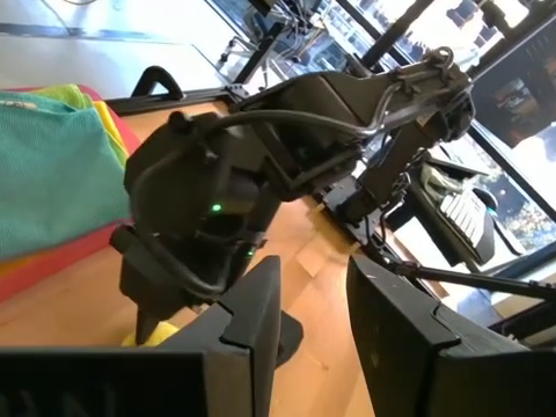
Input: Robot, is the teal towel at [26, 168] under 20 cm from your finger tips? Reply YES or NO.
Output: NO
